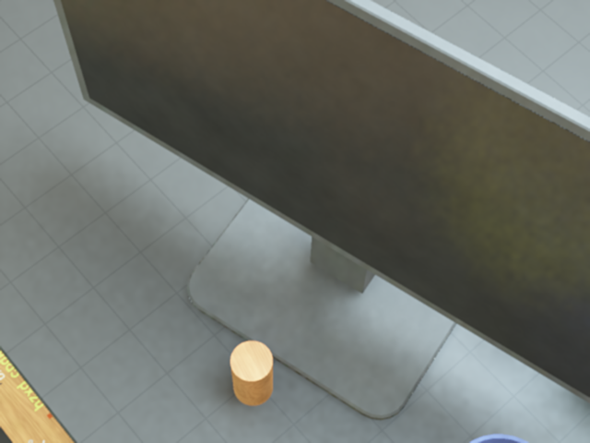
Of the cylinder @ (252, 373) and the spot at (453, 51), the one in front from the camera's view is the spot at (453, 51).
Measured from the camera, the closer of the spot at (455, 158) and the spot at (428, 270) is the spot at (455, 158).
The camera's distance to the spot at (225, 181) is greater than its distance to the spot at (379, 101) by 24.4 cm.
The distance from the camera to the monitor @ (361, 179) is 74.8 cm.
